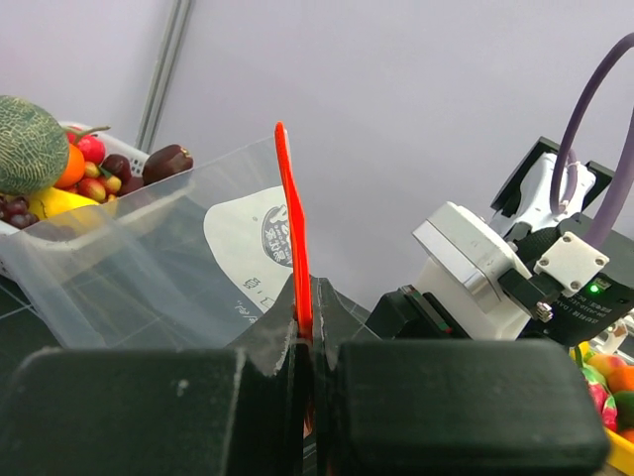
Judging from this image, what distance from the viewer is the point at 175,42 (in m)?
0.84

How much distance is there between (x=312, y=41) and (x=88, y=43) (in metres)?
0.41

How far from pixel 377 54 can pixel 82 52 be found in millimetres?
539

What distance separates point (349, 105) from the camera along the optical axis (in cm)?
76.8

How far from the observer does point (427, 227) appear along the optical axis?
0.18 m

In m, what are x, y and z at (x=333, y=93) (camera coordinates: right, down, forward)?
(0.031, -0.291, 0.773)

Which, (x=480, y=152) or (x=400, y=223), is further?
(x=400, y=223)

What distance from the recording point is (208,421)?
1.24 inches

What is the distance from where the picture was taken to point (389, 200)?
79.0cm

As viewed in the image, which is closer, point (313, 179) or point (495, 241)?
point (495, 241)

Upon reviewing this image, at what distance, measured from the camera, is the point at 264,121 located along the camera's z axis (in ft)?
2.74

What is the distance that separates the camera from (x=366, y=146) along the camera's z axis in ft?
2.55

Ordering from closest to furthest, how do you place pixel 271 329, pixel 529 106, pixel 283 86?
pixel 271 329 → pixel 529 106 → pixel 283 86

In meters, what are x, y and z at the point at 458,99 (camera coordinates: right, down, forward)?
(0.255, -0.256, 0.704)

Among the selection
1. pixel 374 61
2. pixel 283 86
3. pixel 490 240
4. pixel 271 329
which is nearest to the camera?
pixel 271 329

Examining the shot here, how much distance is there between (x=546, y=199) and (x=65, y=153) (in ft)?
1.84

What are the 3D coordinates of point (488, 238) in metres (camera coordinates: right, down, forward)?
(0.071, -0.001, 0.161)

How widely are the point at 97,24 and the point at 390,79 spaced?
0.54m

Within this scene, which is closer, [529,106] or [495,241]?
[495,241]

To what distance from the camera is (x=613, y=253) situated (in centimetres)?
20.6

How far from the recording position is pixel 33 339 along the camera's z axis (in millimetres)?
422

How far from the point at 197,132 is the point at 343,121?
13.64 inches

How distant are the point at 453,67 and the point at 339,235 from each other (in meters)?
0.39
